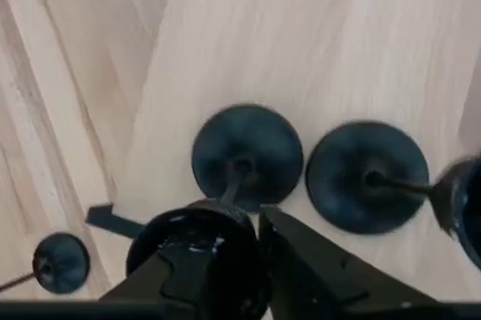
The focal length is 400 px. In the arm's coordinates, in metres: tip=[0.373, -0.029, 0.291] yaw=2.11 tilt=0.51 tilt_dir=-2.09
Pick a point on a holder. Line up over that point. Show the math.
Holder: at (245, 158)
Going straight down, the gripper lands at: (237, 220)
Error right in the image ≈ -0.017 m
Error up in the image ≈ 0.026 m
Image right, in the arm's axes = (cos(yaw), sin(yaw)) = (cos(2.11), sin(2.11)) = (-0.513, 0.858)
Image up, in the arm's axes = (-sin(yaw), cos(yaw)) = (-0.858, -0.513)
Move = error right × image right + error up × image up = -0.017 × (-0.513, 0.858) + 0.026 × (-0.858, -0.513) = (-0.014, -0.028) m
Goal = tip + move = (0.373, -0.029) + (-0.014, -0.028) = (0.359, -0.057) m
Distance to move = √((-0.014)² + (-0.028)²) = 0.031 m
Lined up before moving (within 0.02 m)? 0.031 ≥ 0.02, so no
